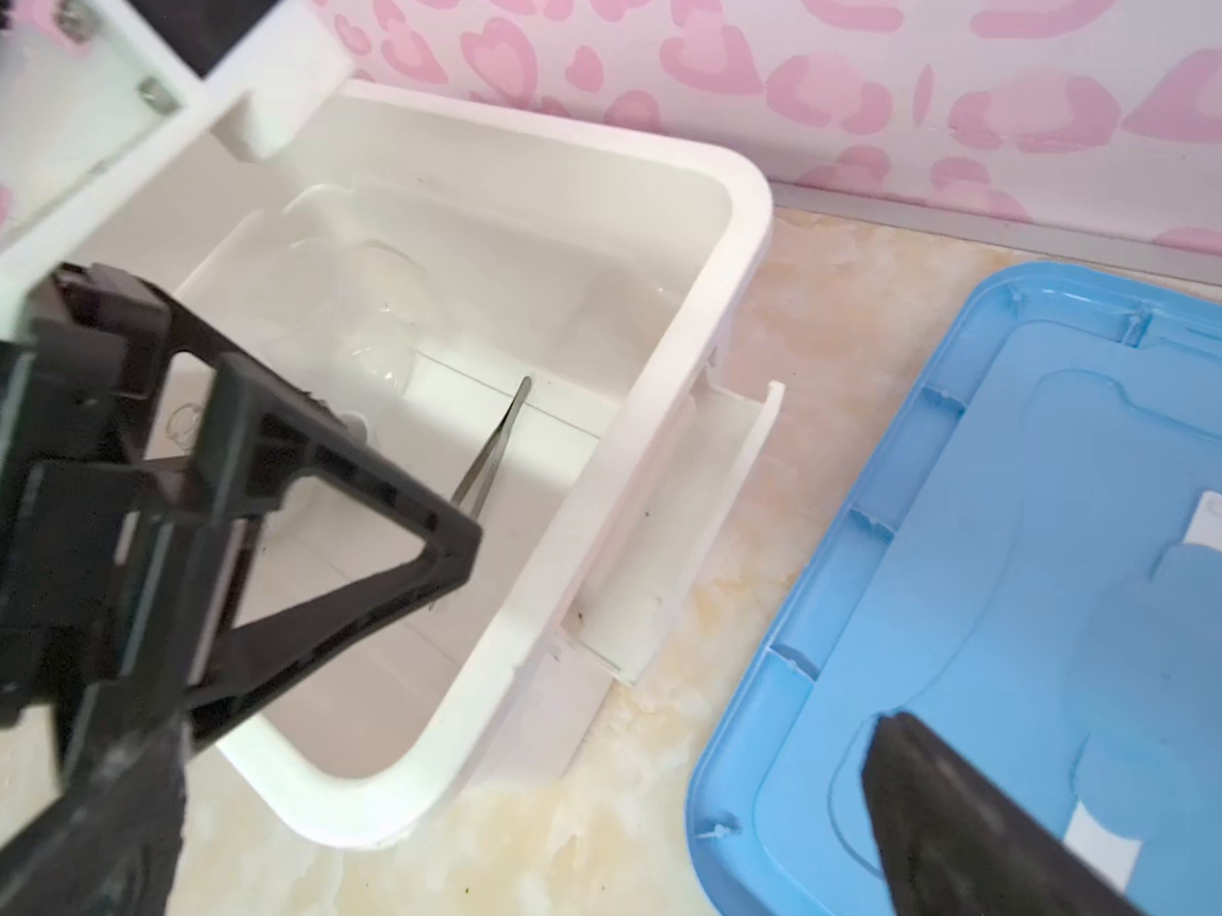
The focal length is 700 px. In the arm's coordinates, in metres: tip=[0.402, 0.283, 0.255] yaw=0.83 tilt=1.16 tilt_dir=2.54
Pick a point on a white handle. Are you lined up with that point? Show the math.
White handle: at (621, 617)
Where the gripper would land if lowered straight down: (697, 881)
Gap right in the image: about 0.000 m
Gap up in the image: about 0.050 m
Image right, in the arm's axes = (cos(yaw), sin(yaw)) = (cos(0.83), sin(0.83)) = (0.675, 0.738)
Image up, in the arm's axes = (-sin(yaw), cos(yaw)) = (-0.738, 0.675)
Move = gap right * image right + gap up * image up = 0.000 * (0.675, 0.738) + 0.050 * (-0.738, 0.675) = (-0.037, 0.034) m
Target = tip + move = (0.402, 0.283) + (-0.037, 0.034) = (0.365, 0.317) m
Distance to move = sqrt((-0.037)^2 + 0.034^2) = 0.050 m
Lined up (within 0.02 m)? 0.050 >= 0.02, so no
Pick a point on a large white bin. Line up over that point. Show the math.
Large white bin: at (462, 690)
Where the gripper would land if lowered straight down: (697, 881)
Gap right in the image: about -0.038 m
Gap up in the image: about 0.029 m
Image right, in the arm's axes = (cos(yaw), sin(yaw)) = (cos(0.83), sin(0.83)) = (0.675, 0.738)
Image up, in the arm's axes = (-sin(yaw), cos(yaw)) = (-0.738, 0.675)
Move = gap right * image right + gap up * image up = -0.038 * (0.675, 0.738) + 0.029 * (-0.738, 0.675) = (-0.047, -0.008) m
Target = tip + move = (0.402, 0.283) + (-0.047, -0.008) = (0.355, 0.275) m
Distance to move = sqrt((-0.047)^2 + (-0.008)^2) = 0.048 m
Lined up to begin with (within 0.02 m)? 0.048 >= 0.02, so no
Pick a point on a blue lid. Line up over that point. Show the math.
Blue lid: at (1165, 560)
Where the gripper would land if lowered straight down: (697, 881)
Gap right in the image: about 0.205 m
Gap up in the image: about 0.096 m
Image right, in the arm's axes = (cos(yaw), sin(yaw)) = (cos(0.83), sin(0.83)) = (0.675, 0.738)
Image up, in the arm's axes = (-sin(yaw), cos(yaw)) = (-0.738, 0.675)
Move = gap right * image right + gap up * image up = 0.205 * (0.675, 0.738) + 0.096 * (-0.738, 0.675) = (0.068, 0.216) m
Target = tip + move = (0.402, 0.283) + (0.068, 0.216) = (0.470, 0.499) m
Distance to move = sqrt(0.068^2 + 0.216^2) = 0.226 m
Lined up to begin with (within 0.02 m)? 0.226 >= 0.02, so no
